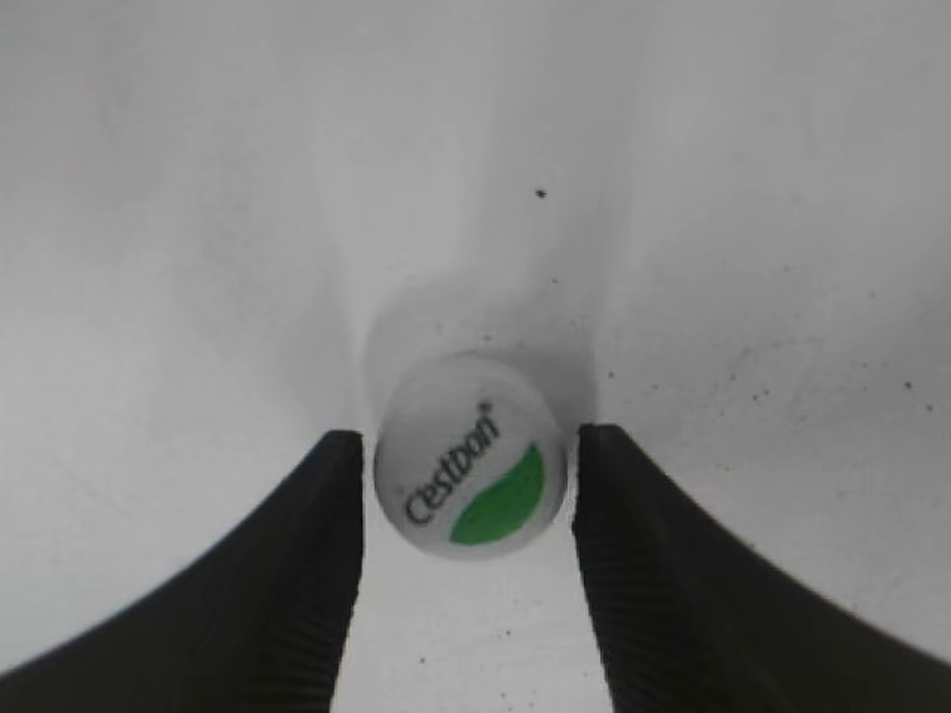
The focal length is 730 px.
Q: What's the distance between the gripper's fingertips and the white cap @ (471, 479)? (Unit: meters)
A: 0.012
